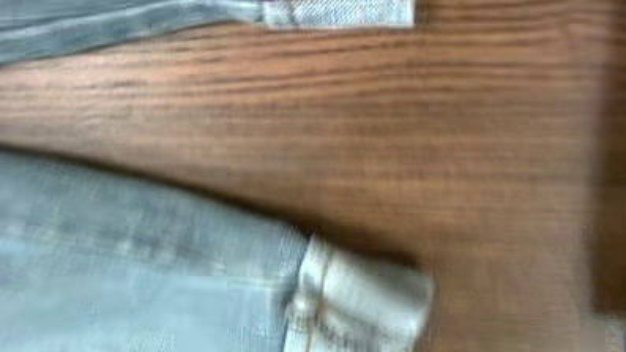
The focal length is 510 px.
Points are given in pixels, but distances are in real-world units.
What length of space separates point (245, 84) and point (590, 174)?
91mm

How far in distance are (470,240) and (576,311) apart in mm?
36

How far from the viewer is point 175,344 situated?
0.161 meters

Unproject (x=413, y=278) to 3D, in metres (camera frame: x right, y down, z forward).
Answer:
(0.028, 0.029, 0.141)

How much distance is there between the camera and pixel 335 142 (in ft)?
0.445

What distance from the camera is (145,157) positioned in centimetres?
14.6

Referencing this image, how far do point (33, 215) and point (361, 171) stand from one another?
0.102 metres

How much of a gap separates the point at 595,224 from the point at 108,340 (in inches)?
5.91

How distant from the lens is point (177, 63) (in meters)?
0.137

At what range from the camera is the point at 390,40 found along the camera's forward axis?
4.98 inches

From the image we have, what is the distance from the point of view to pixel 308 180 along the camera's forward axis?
0.457 ft

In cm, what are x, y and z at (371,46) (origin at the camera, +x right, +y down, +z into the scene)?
(1.4, -3.2, 12.8)

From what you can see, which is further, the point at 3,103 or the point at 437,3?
the point at 3,103

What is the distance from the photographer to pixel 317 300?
143mm

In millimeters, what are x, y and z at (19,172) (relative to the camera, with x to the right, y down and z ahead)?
(-88, -1, 154)

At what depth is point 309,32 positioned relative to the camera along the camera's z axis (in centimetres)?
12.9

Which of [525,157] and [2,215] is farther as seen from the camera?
[2,215]

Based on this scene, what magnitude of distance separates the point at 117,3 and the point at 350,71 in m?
0.063

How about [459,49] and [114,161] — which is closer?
[459,49]

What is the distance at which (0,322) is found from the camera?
0.560ft
